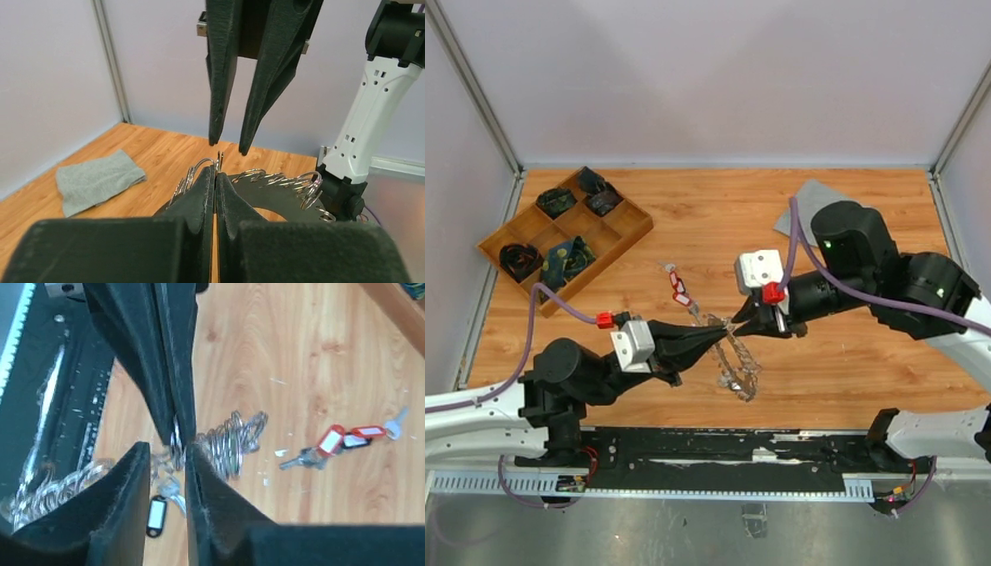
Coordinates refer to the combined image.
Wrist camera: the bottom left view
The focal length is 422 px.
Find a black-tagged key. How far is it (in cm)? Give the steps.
Location: (157, 515)
Edges: (153, 537), (160, 496)
Apparent size = √((160 - 153)² + (537 - 496)²) = 42 px
Real size ≈ 4.8 cm
Distance = focal length · real size / apparent size = 422 · 4.8 / 42 = 48.2 cm
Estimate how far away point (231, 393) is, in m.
0.54
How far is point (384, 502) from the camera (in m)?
0.54
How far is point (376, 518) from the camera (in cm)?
53.0
